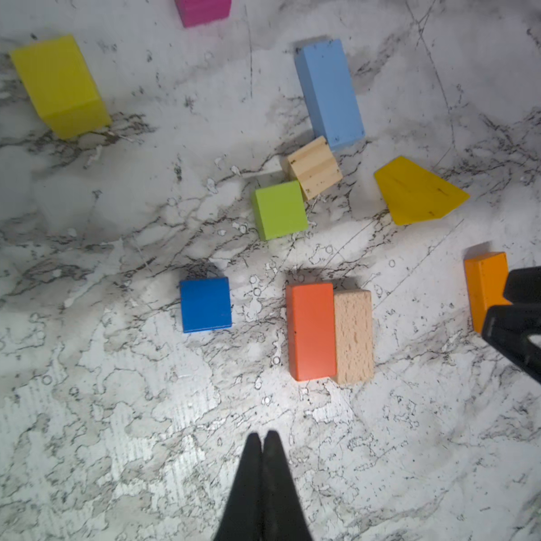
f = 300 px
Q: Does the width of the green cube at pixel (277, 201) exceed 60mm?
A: Nope.
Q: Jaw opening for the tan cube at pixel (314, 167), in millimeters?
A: 30mm.
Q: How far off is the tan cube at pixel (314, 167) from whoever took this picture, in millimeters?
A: 198mm.
